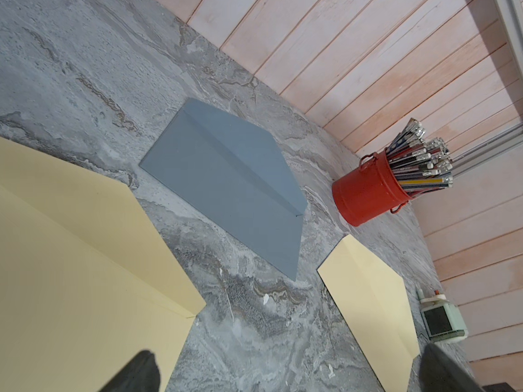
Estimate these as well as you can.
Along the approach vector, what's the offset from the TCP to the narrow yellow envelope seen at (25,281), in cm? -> 8.6 cm in the pointing direction.
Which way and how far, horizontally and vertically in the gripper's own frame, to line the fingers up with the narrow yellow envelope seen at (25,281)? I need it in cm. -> It's 16.8 cm to the left and 5.1 cm down in the gripper's frame.
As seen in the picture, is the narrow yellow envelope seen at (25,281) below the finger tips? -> No.
